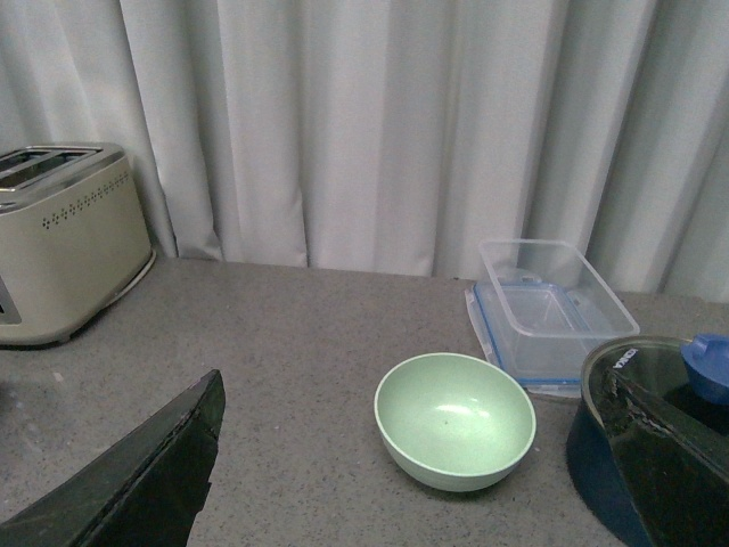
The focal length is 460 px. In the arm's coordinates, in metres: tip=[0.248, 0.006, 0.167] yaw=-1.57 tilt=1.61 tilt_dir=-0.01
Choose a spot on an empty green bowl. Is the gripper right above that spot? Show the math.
Empty green bowl: at (456, 421)
Going straight down, the gripper lands: below the picture
Error right in the picture: about 0.075 m
Error up in the picture: about 0.241 m
Picture right, in the arm's axes = (cos(yaw), sin(yaw)) = (cos(-1.57), sin(-1.57)) = (0.001, -1.000)
Picture up, in the arm's axes = (-sin(yaw), cos(yaw)) = (1.000, 0.001)
Move = error right * picture right + error up * picture up = 0.075 * (0.001, -1.000) + 0.241 * (1.000, 0.001) = (0.241, -0.075) m
Target = tip + move = (0.248, 0.006) + (0.241, -0.075) = (0.489, -0.069) m
Distance to move = sqrt(0.241^2 + (-0.075)^2) = 0.252 m
Lined up (within 0.02 m)? 0.252 >= 0.02, so no
